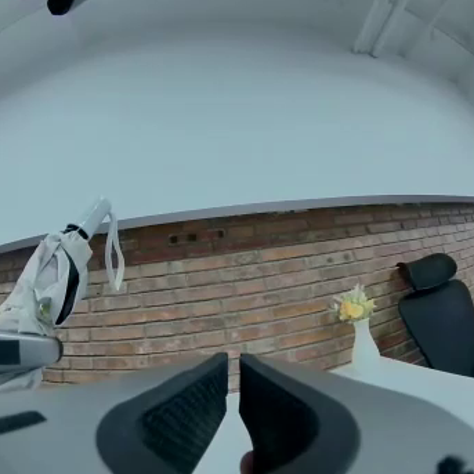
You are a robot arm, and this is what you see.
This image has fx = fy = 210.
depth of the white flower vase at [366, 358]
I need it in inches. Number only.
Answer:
24.3
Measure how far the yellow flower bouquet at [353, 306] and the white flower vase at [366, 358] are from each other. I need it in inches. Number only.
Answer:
8.2
